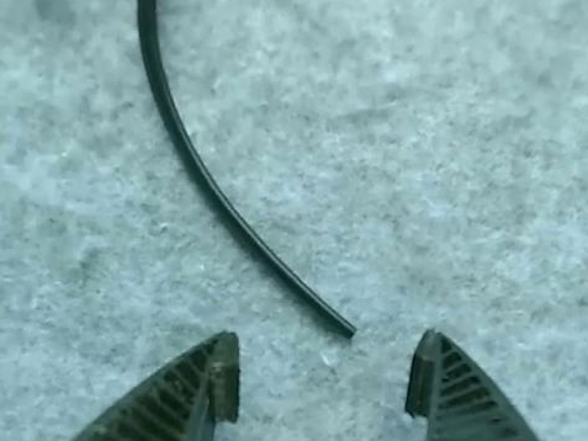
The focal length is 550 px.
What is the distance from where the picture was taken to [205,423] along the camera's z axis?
0.101 metres

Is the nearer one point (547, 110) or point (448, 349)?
point (448, 349)

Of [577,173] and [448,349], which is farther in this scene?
[577,173]

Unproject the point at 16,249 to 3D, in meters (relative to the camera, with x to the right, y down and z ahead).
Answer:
(-0.062, 0.007, 0.124)

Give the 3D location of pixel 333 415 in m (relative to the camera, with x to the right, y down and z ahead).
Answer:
(0.009, 0.046, 0.130)

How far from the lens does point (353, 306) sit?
131 mm

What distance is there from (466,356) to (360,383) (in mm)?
29

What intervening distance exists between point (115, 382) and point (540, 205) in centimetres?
10.9

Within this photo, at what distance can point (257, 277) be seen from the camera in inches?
5.08

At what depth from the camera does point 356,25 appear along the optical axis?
133 mm

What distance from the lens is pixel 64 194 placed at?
12.5 cm

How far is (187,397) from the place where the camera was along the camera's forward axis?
0.336 feet

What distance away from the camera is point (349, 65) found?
5.22 inches

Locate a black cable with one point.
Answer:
[181,137]

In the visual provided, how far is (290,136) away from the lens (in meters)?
0.131

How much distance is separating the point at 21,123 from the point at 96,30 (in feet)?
0.089

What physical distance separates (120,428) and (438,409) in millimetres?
56
